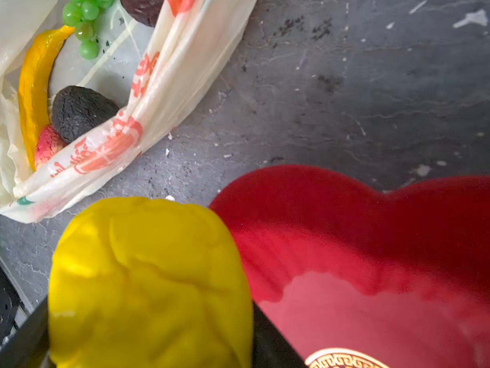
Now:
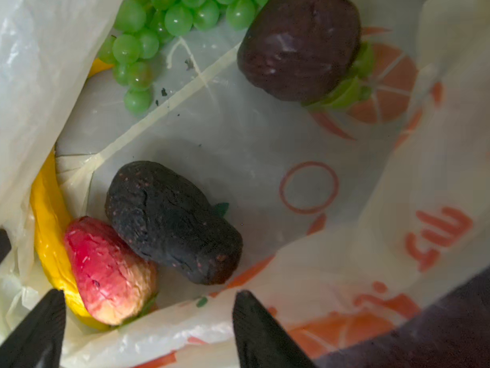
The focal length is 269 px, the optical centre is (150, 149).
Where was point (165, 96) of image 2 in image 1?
[108, 46]
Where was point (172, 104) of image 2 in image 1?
[111, 51]
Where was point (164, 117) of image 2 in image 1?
[106, 61]
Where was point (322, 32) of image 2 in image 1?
out of view
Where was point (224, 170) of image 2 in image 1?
hidden
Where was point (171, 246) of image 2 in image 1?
[76, 130]
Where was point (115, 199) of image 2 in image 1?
[52, 105]
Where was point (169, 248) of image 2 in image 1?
[75, 132]
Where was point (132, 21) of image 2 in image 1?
out of view
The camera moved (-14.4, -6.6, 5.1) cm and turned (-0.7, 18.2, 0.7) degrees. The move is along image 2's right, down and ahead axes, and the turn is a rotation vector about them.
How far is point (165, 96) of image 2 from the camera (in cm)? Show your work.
In image 1: (108, 46)
Lens distortion: small, but non-square pixels can throw off triangulation
Depth by eye ≈ 20.2 cm
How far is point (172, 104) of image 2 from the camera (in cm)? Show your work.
In image 1: (111, 51)
Lens distortion: small, but non-square pixels can throw off triangulation
Depth by eye ≈ 20.0 cm
